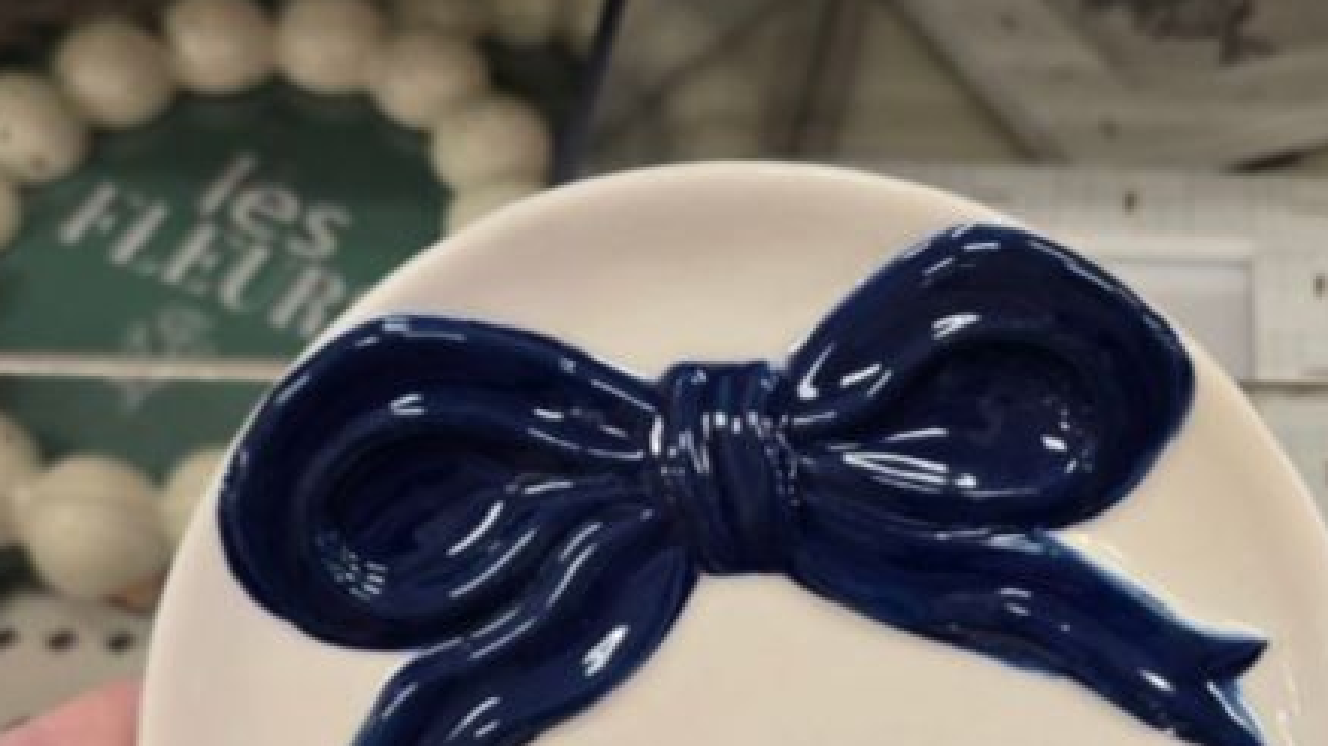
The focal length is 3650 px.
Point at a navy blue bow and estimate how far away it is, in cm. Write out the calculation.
Pixel: (704, 483)
Opposite edges: (259, 601), (1177, 420)
Size in pixels = √((1177 − 259)² + (601 − 420)²) = 936 px
Real size ≈ 11.6 cm
Depth = focal length × real size / size in pixels = 3650 × 11.6 / 936 = 45.2 cm
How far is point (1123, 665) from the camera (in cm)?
45.5
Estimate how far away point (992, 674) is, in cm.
45.7
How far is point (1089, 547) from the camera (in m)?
0.451
